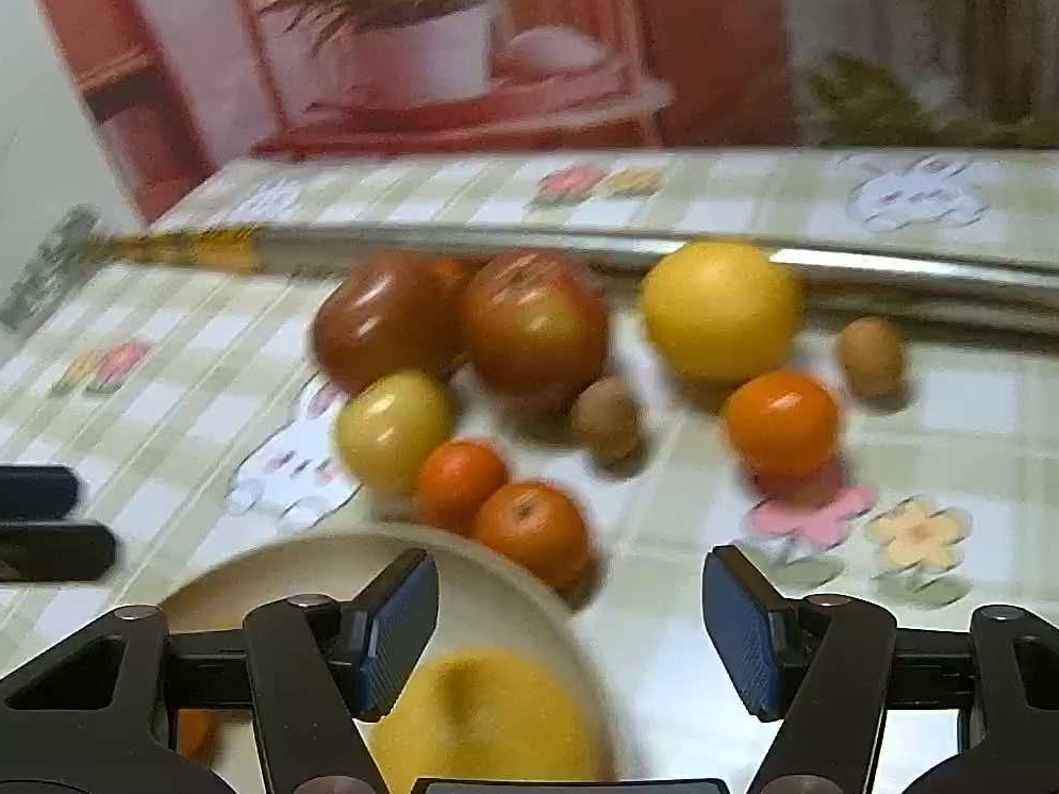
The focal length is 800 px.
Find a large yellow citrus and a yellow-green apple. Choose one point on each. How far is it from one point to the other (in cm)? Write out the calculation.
Large yellow citrus: pixel (723, 308), depth: about 27.4 cm
Yellow-green apple: pixel (393, 428), depth: about 27.3 cm
Difference in the image plane: about 12.3 cm
Depth difference = 27.4 - 27.3 = 0.1 cm
Straight-line distance = sqrt(difference in the image plane^2 + depth difference^2) = sqrt(12.3^2 + 0.1^2) = 12.3 cm
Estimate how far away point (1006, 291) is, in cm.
26.7
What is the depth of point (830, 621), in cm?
9.2
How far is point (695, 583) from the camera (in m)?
0.240
